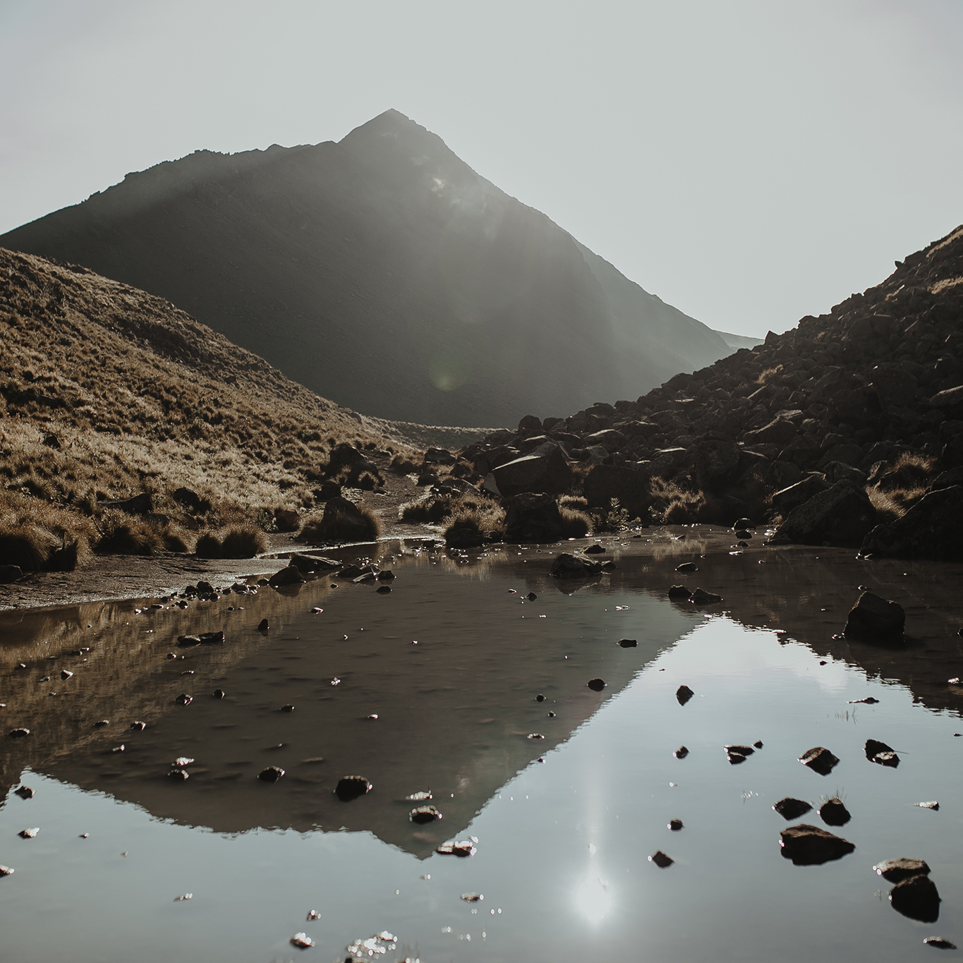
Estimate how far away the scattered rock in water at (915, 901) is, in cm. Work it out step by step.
Edges: (890, 900), (940, 900)
Actual size ≈ 26.4 cm
Size in pixels = 940 - 890 = 50 px
Focal length ≈ 780 px
Distance = focal length × actual size / size in pixels = 780 × 26.4 / 50 = 411.8 cm
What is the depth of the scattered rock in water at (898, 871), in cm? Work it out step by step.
Edges: (878, 874), (924, 861)
Actual size ≈ 27.3 cm
Size in pixels = √((924 - 878)² + (874 - 861)²) = 48 px
Distance = focal length × actual size / size in pixels = 780 × 27.3 / 48 = 443.6 cm
